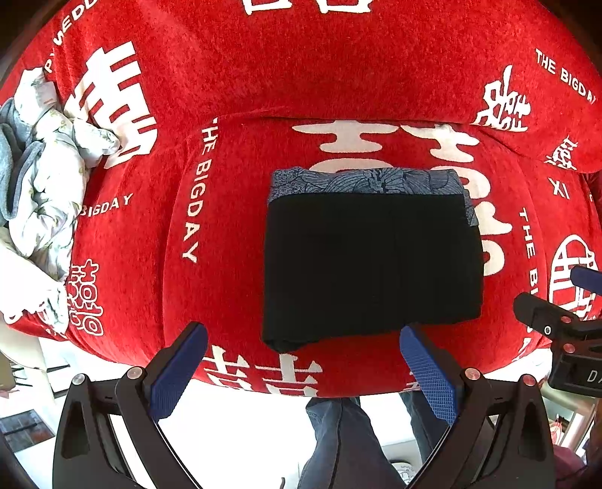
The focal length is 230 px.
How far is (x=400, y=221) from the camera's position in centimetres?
24.5

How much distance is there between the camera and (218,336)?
0.994 ft

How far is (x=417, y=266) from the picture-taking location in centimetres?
23.8

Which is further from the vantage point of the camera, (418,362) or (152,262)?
(152,262)

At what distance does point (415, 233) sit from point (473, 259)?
0.299 feet

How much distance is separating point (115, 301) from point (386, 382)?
1.601 feet

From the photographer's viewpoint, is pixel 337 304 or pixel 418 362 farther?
pixel 337 304

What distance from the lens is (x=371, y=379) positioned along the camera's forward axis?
0.289 meters

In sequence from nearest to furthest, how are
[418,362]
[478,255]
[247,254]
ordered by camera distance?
1. [418,362]
2. [478,255]
3. [247,254]

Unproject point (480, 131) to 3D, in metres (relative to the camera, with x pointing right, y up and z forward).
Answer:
(0.350, 0.239, 0.303)

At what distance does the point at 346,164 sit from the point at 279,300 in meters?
0.227

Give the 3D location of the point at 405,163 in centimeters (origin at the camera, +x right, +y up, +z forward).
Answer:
(16.5, 14.3, 32.5)

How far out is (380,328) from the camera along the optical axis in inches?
9.37

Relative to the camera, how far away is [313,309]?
24.9 cm

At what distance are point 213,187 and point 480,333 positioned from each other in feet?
1.590

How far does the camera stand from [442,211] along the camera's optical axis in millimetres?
239

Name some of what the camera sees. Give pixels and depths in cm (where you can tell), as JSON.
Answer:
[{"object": "black pants", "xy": [371, 263], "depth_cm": 24.4}, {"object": "folded blue patterned garment", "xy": [369, 180], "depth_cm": 24.8}, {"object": "red sofa seat", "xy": [225, 245], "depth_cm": 32.6}, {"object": "sofa backrest", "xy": [301, 67], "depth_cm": 27.8}, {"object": "pale floor", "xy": [245, 432]}]

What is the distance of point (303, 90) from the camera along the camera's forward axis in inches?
12.38
